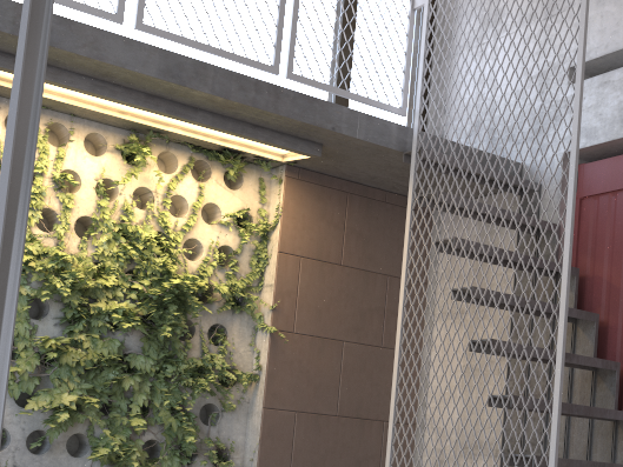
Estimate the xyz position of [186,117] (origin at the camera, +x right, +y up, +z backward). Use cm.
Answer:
(-68, 63, -587)

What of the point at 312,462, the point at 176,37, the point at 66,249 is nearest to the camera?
the point at 176,37

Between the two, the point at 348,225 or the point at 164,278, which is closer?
the point at 164,278

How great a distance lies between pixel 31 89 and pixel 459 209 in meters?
3.85

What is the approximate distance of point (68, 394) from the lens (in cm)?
592

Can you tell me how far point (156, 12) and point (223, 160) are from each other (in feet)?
3.25

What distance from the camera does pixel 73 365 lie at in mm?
5969

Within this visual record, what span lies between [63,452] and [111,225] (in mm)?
1364

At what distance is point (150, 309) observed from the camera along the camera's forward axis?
6215mm

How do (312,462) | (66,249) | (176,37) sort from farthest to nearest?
(312,462) > (66,249) > (176,37)

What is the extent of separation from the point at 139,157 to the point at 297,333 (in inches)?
58.2

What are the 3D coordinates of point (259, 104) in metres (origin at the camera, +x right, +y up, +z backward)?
(-0.28, 0.70, -5.80)

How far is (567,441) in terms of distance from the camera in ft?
19.5

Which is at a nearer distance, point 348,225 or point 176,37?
point 176,37

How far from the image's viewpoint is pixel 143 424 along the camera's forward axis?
6.05 m

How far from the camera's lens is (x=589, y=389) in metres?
5.90

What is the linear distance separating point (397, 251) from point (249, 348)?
1281 millimetres

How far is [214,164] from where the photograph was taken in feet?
22.1

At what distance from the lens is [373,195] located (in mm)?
7139

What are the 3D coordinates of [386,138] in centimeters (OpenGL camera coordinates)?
(45, 56, -624)

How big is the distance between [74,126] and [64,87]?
746mm

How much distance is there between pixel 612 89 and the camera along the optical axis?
20.5 ft

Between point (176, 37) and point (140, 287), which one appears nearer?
point (176, 37)
